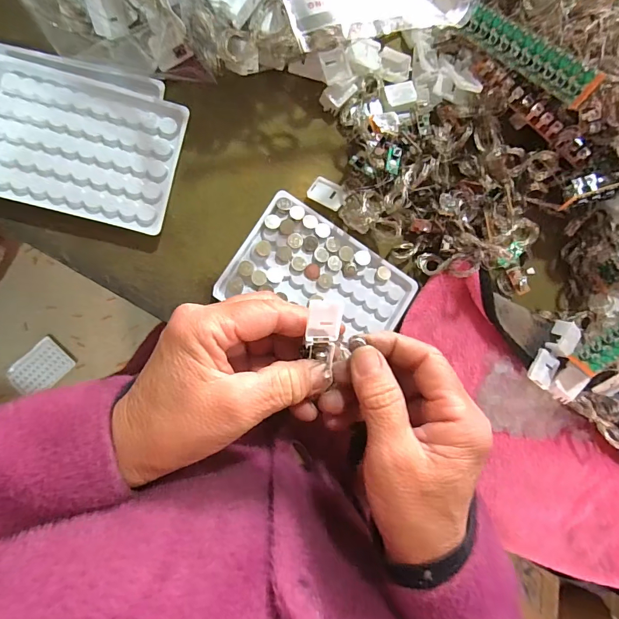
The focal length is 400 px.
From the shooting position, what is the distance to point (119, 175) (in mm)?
273

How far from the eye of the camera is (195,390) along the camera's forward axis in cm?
19.5

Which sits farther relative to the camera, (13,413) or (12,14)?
(12,14)

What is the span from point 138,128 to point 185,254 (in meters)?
0.092

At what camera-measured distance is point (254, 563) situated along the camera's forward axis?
19.5 centimetres

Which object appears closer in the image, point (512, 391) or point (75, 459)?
point (75, 459)

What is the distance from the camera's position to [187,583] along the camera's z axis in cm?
17.1

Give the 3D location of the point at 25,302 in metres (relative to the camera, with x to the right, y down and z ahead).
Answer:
(-0.658, -0.016, 0.922)

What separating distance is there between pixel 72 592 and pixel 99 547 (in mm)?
19

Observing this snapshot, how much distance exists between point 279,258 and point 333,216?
5.5cm

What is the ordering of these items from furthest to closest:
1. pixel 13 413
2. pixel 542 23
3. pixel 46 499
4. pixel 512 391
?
pixel 512 391
pixel 542 23
pixel 13 413
pixel 46 499

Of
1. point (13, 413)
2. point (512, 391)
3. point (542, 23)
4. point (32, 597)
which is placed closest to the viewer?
point (32, 597)

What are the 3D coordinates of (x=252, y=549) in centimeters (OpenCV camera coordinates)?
(-2.9, 12.2, 20.2)

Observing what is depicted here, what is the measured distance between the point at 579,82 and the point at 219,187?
243mm

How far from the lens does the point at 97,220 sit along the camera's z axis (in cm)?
27.4

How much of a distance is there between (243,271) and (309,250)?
0.170ft

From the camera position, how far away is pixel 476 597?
8.24 inches

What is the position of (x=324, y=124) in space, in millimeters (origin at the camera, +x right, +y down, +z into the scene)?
(11, -143, 309)

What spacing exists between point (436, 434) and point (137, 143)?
0.269 metres

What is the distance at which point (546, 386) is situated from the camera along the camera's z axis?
0.316m

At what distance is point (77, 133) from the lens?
0.271 meters

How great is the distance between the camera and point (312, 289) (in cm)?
30.0
